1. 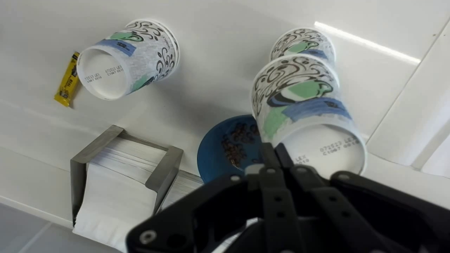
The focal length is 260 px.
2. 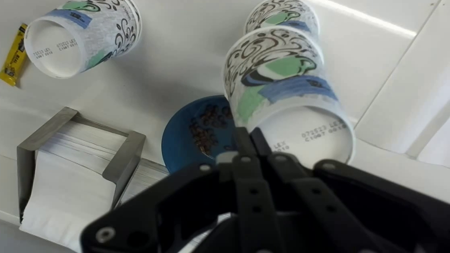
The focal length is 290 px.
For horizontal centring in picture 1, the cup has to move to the right.
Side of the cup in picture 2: left.
